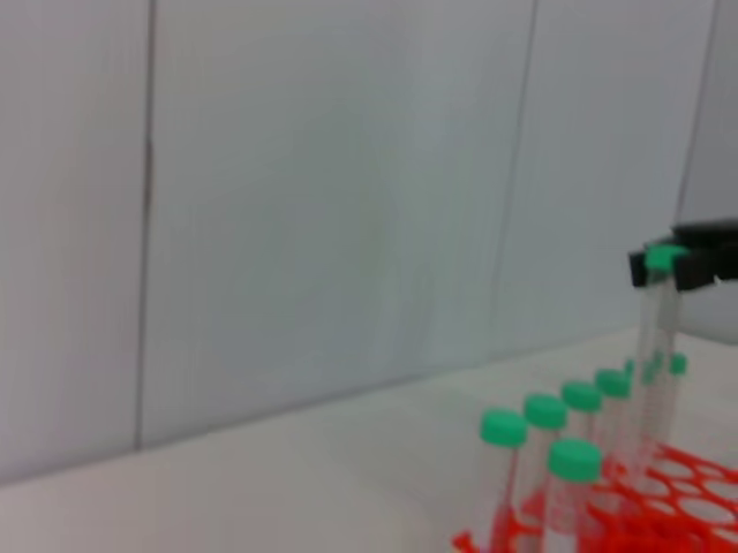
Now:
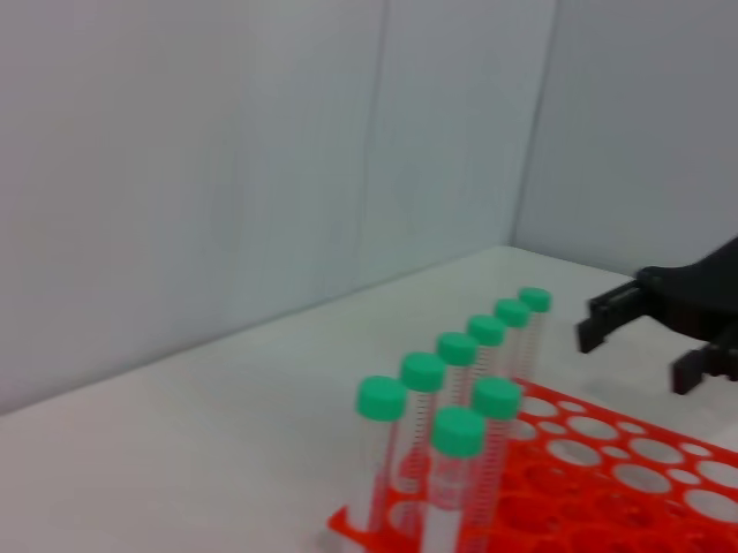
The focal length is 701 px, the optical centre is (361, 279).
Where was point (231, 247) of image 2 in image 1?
[377, 306]
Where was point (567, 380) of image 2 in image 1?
[714, 456]
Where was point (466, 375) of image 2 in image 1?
[590, 421]
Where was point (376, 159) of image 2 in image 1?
[517, 231]
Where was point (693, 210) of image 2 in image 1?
out of view
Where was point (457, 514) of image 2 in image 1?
[572, 538]
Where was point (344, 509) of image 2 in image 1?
[466, 532]
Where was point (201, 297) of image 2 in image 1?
[349, 351]
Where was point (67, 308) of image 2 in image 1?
[237, 350]
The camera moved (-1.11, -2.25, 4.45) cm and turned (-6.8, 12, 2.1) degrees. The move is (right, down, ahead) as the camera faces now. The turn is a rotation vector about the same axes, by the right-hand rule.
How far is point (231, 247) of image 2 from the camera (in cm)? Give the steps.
In image 1: (377, 306)
Lens distortion: small
With the camera's turn undone = (377, 306) rotated by (6.8, -12, -2.1) degrees = (228, 224)
Shift in y = 224 − 247 = -23 px
Pixels from centre = 224 − 279 = -55 px
Depth = (focal length × move down − pixels from centre × move ahead) ÷ shift = (701 × (-2.25) − (-55) × 4.45) ÷ (-23) = (-1577.25 − (-244.75)) ÷ (-23) = -1332.5 ÷ (-23) = 57.9 cm
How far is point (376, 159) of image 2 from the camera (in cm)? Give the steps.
In image 1: (517, 231)
Lens distortion: small
With the camera's turn undone = (517, 231) rotated by (6.8, -12, -2.1) degrees = (365, 145)
Shift in y = 145 − 159 = -14 px
Pixels from centre = 145 − 279 = -134 px
Depth = (focal length × move down − pixels from centre × move ahead) ÷ shift = (701 × (-2.25) − (-134) × 4.45) ÷ (-14) = (-1577.25 − (-596.3)) ÷ (-14) = -980.95 ÷ (-14) = 70.1 cm
